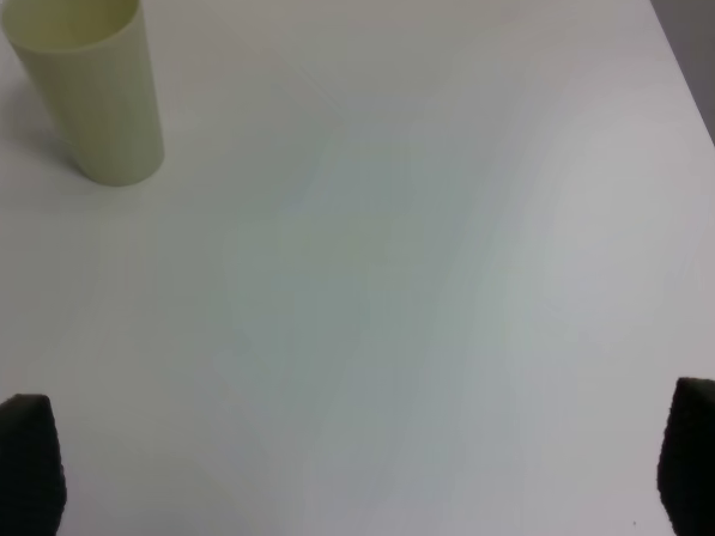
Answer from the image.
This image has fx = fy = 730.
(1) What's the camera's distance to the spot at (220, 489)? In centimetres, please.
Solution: The camera is 34.8 centimetres from the spot at (220, 489).
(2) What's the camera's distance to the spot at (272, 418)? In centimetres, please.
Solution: The camera is 37.2 centimetres from the spot at (272, 418).
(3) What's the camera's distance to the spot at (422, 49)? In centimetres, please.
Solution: The camera is 57.4 centimetres from the spot at (422, 49).
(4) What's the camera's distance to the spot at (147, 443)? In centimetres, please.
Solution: The camera is 35.9 centimetres from the spot at (147, 443).
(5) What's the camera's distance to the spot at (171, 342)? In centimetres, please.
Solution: The camera is 39.5 centimetres from the spot at (171, 342).
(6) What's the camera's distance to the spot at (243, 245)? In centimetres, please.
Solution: The camera is 44.0 centimetres from the spot at (243, 245).
